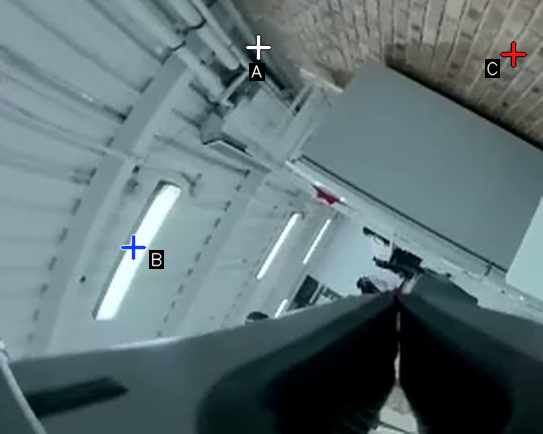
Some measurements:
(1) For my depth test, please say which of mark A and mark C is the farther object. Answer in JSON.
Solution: {"estimate": "mark A"}
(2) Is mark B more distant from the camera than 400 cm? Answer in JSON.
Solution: {"estimate": false}
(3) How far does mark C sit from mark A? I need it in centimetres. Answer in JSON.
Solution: {"estimate_cm": 199.1}
